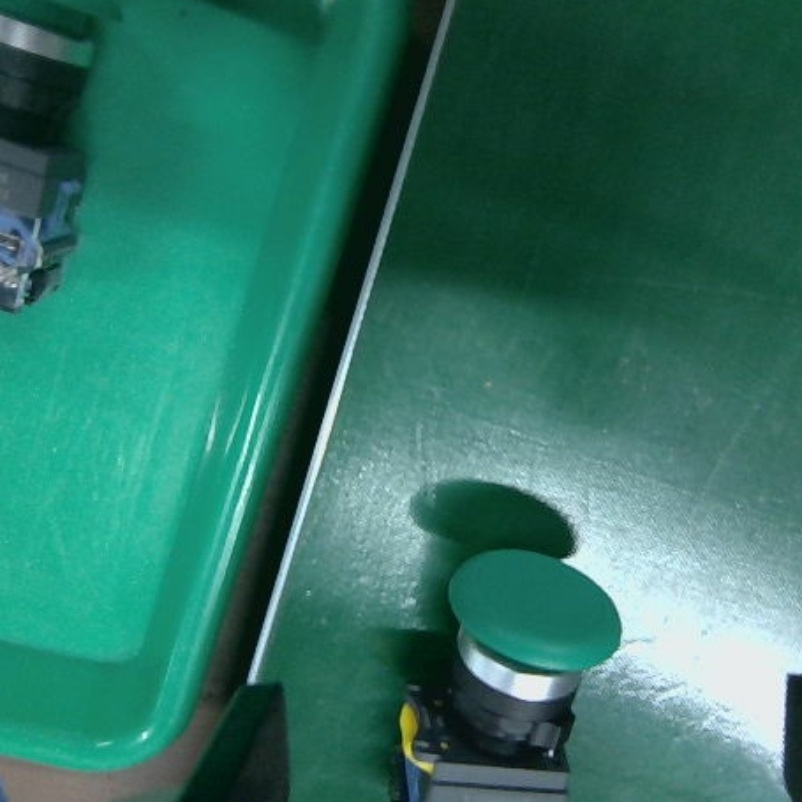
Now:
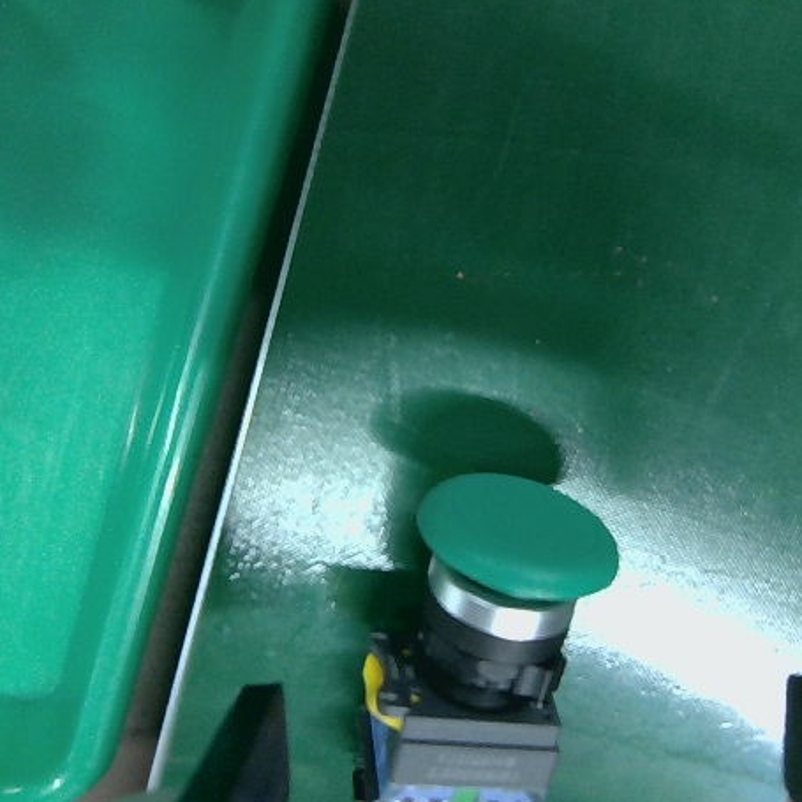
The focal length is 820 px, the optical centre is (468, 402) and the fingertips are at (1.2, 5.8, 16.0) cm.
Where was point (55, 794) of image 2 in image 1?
[142, 745]
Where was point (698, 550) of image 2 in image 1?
[695, 616]
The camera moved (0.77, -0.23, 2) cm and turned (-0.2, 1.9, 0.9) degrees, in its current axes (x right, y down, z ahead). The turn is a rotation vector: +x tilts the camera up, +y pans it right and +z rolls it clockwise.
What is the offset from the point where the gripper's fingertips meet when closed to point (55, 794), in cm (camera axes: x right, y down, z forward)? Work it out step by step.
Same point in image 1: (142, 745)
Lens distortion: small
Corrected for the turn = (142, 745) rotated by (0.2, -1.9, -0.9) degrees = (116, 752)
Disparity in x = 116 - 55 = 61 px
Pixels from centre = 116 - 468 = -352 px
Depth = (focal length · move right - pixels from centre · move ahead) / disparity = (820 · 0.77 - (-352) · 2) / 61 = (631.4 - (-704)) / 61 = 1335.4 / 61 = 21.9 cm
Right of the camera = (x - centre x) · depth / focal length = (55 - 468) · 21.9 / 820 = -11.0 cm
Down from the camera = (y - centre y) · depth / focal length = (794 - 402) · 21.9 / 820 = 10.5 cm
From the fingertips = (right, down, depth) - fingertips = (-11.0, 10.5, 21.9) - (1.2, 5.8, 16.0) = (-12.2, 4.7, 5.9) cm
If I closed now, would that point be between the fingertips? no
